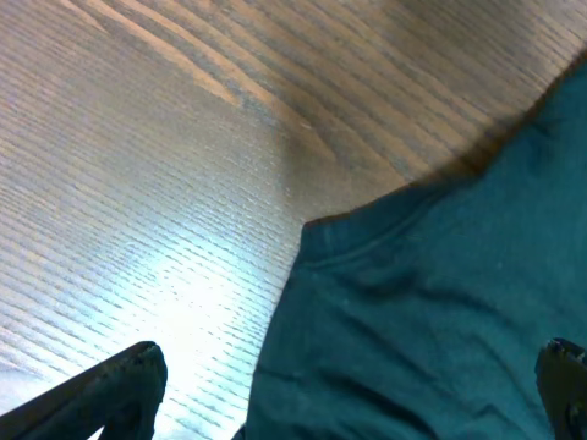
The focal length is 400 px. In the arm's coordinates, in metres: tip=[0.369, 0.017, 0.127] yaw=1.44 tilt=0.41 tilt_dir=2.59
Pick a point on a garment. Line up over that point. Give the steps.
Garment: at (576, 248)
Spot straight below the gripper: (309, 258)
Offset right in the picture ≈ 0.171 m
Offset up in the picture ≈ 0.003 m
Picture right, in the arm's axes = (cos(yaw), sin(yaw)) = (cos(1.44), sin(1.44)) = (0.130, 0.991)
Picture up, in the arm's axes = (-sin(yaw), cos(yaw)) = (-0.991, 0.130)
Move = offset right * picture right + offset up * picture up = 0.171 * (0.130, 0.991) + 0.003 * (-0.991, 0.130) = (0.019, 0.170) m
New position = tip + move = (0.369, 0.017) + (0.019, 0.170) = (0.388, 0.187) m
Length of the move = sqrt(0.019^2 + 0.170^2) = 0.171 m
Already lined up (within 0.02 m)? 0.171 >= 0.02, so no
